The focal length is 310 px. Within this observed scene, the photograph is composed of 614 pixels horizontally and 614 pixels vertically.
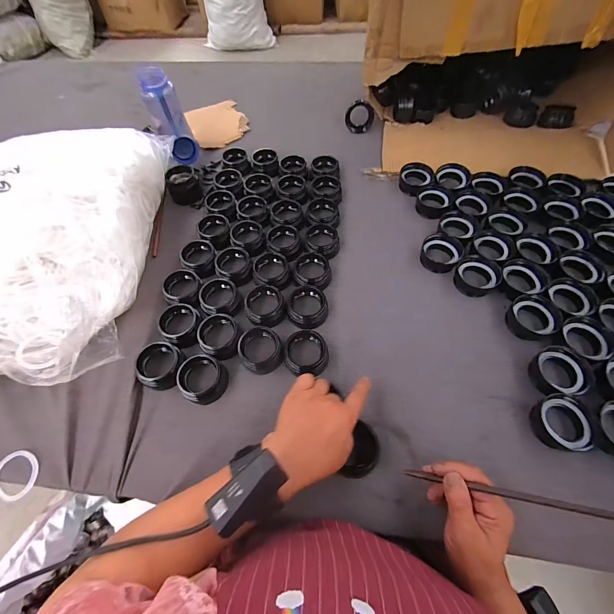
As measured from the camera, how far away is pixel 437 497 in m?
0.34

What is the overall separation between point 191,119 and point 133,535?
894mm

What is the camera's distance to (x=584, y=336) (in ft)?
1.51

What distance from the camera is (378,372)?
47.0cm

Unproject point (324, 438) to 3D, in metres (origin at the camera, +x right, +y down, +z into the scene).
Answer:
(0.019, 0.138, 0.325)

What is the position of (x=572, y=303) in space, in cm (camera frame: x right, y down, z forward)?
(43.0, -0.6, 50.0)

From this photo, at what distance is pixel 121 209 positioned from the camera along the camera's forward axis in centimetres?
48.2

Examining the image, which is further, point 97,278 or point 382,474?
point 97,278

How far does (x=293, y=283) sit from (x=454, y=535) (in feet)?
1.29

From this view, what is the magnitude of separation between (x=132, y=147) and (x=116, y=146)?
0.086 ft

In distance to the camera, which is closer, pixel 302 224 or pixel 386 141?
pixel 302 224

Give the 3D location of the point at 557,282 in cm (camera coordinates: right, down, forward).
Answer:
(39.1, -3.9, 48.2)

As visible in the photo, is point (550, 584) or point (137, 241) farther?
point (550, 584)

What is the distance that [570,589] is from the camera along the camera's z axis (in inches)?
34.26

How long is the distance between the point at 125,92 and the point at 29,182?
70.7 centimetres

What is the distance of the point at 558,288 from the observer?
1.648 feet

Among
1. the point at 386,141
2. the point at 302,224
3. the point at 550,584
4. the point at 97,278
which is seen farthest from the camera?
the point at 550,584

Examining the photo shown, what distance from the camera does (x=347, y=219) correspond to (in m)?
0.62

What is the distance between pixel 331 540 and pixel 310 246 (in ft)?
1.43

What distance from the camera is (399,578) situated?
0.24 metres

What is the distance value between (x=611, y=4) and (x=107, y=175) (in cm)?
92.4

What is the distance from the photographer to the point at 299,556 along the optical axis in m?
0.24

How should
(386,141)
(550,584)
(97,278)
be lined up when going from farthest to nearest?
(550,584), (386,141), (97,278)
